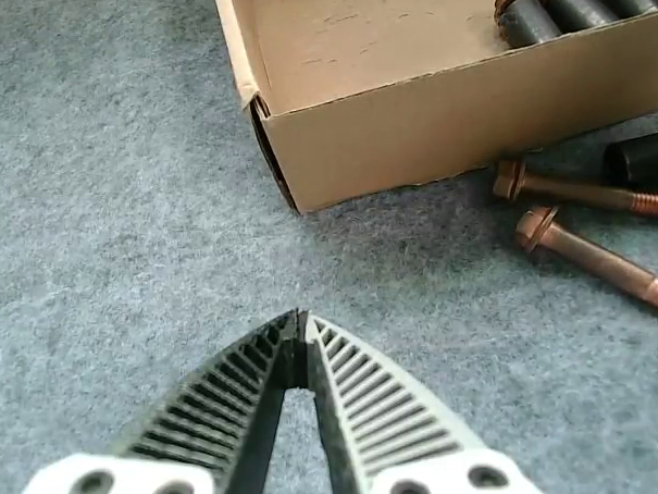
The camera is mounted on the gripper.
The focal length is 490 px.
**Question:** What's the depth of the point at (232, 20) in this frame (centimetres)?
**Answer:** Looks like 16.1 cm.

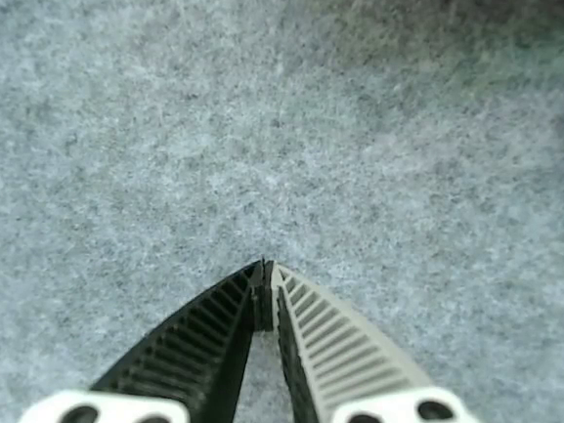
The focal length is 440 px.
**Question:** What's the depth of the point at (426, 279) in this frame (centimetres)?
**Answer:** Looks like 11.6 cm.

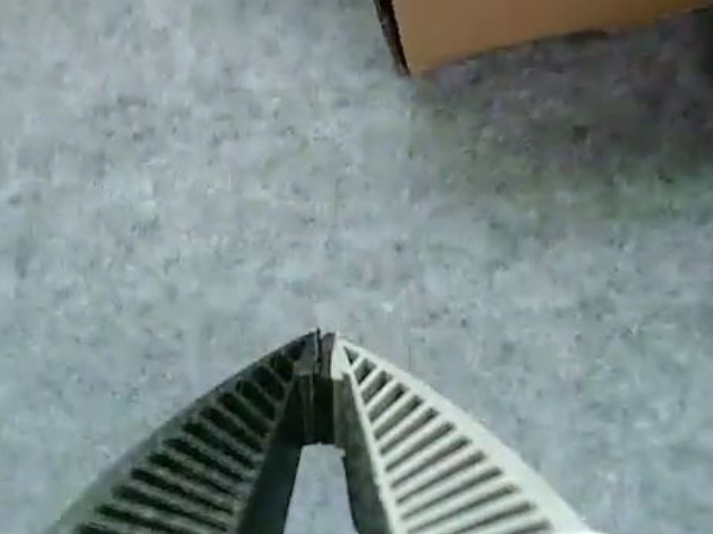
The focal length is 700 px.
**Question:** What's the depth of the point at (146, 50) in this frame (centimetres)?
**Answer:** Looks like 19.2 cm.

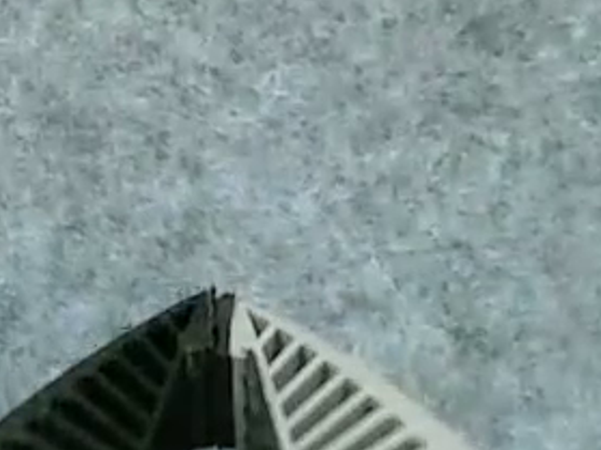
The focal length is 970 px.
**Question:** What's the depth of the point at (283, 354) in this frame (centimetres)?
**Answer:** Looks like 11.2 cm.

